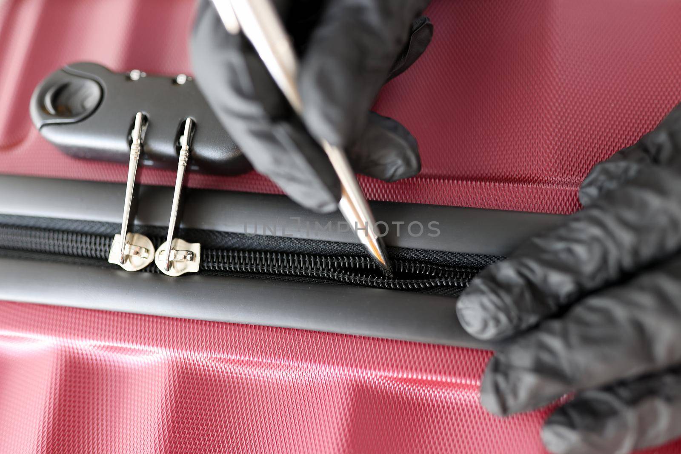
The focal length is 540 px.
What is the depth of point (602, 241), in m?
0.125
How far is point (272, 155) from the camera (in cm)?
11.1
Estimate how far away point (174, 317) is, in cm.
14.4
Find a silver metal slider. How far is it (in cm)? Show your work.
Position in the image: (172, 246)
Opposite edges: (175, 275), (187, 118)
Apparent size = √((187 - 175)² + (275 - 118)²) = 157 px
Real size ≈ 4.2 cm
Depth = focal length × real size / apparent size = 540 × 4.2 / 157 = 14.4 cm
